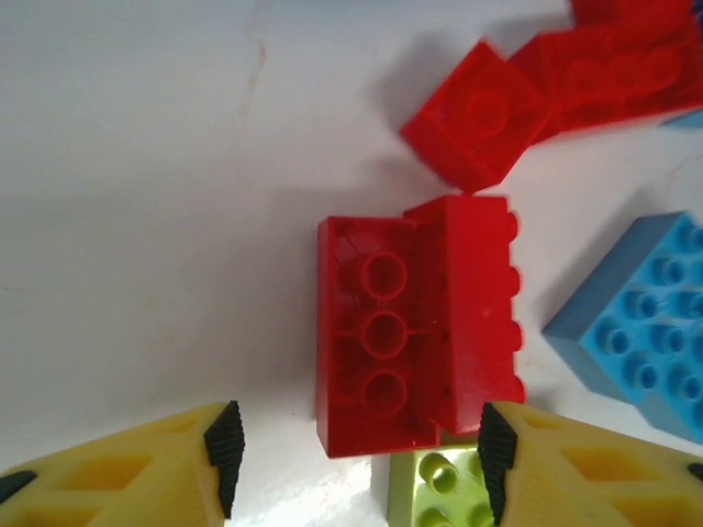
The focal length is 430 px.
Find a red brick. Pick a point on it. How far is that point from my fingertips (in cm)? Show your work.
Where the fingertips would meet: at (359, 423), depth ≈ 9.4 cm
Red brick: at (419, 331), depth ≈ 11.9 cm
Forward = object depth − fingertip depth = 11.9 − 9.4 = 2.5 cm
Right of the fingertips ≈ 1.7 cm
Down from the fingertips ≈ -1.6 cm
Distance = √(forward² + right² + down²) = √(2.5² + 1.7² + (-1.6)²) = 3.4 cm
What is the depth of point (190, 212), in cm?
12.5
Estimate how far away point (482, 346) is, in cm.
11.3
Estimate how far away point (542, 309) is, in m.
0.153
